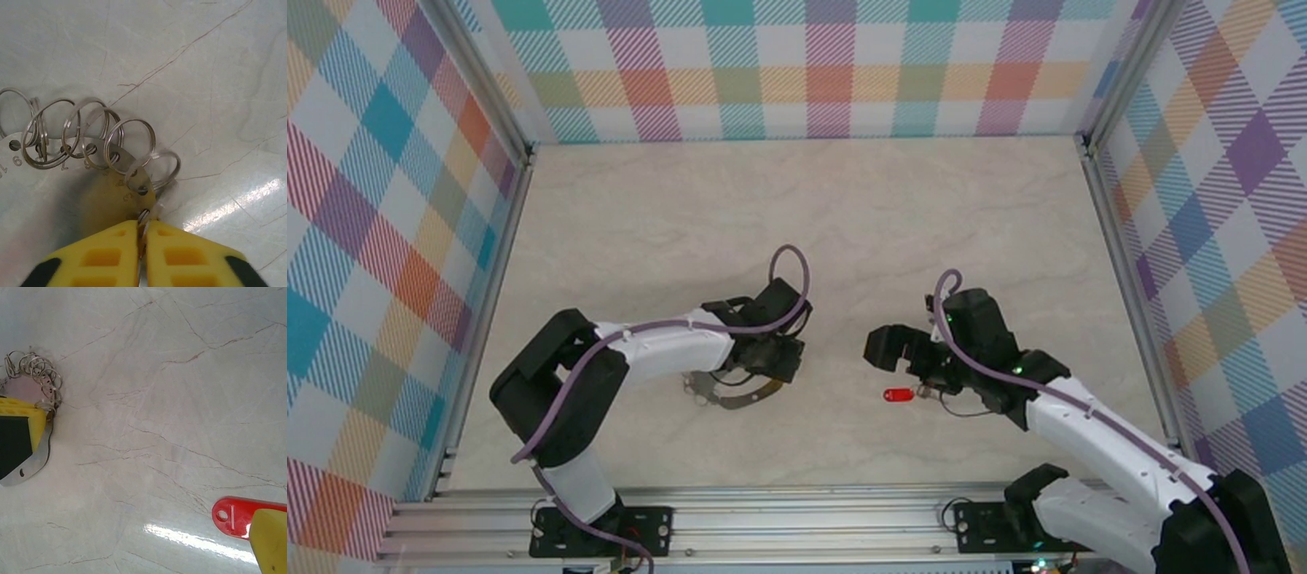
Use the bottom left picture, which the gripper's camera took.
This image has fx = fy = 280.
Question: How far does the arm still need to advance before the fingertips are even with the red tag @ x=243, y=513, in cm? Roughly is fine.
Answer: 5cm.

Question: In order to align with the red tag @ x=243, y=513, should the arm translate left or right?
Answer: Right.

